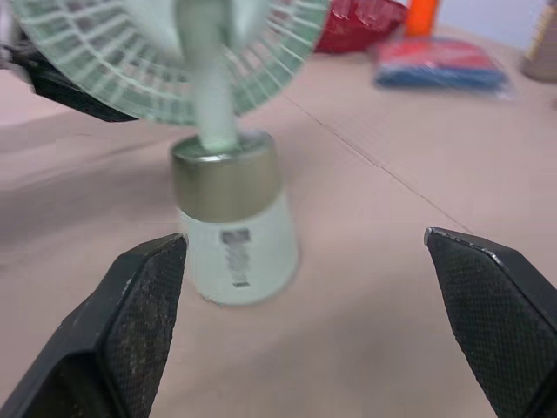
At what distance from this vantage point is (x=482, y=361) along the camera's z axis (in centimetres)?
7.4

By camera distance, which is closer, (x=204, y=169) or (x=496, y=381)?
(x=496, y=381)

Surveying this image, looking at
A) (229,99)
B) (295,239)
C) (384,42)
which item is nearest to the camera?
(229,99)

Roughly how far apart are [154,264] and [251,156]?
10.4 cm

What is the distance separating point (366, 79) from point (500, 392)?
1.454ft

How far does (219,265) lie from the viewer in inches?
7.81

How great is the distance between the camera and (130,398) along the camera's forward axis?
0.205ft

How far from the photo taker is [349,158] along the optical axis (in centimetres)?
32.3

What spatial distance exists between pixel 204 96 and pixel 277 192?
0.067 metres

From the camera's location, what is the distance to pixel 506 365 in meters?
0.067

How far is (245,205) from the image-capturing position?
18.1 cm

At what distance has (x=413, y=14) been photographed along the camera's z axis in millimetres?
498

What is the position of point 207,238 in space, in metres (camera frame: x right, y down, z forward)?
(-0.039, 0.014, 0.191)

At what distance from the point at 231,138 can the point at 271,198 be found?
3.9 cm

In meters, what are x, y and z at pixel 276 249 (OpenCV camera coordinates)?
(-0.001, 0.022, 0.206)

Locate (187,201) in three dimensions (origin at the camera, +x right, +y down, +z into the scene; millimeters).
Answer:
(-49, -6, 184)

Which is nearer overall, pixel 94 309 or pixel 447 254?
pixel 94 309

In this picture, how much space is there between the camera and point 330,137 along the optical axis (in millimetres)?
351

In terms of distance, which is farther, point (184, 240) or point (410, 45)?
point (410, 45)

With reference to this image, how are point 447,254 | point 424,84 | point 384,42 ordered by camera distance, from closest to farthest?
point 447,254, point 424,84, point 384,42

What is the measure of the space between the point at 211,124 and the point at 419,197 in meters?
0.189

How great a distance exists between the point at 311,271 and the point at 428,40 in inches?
15.55

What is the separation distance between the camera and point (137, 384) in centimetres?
6.5
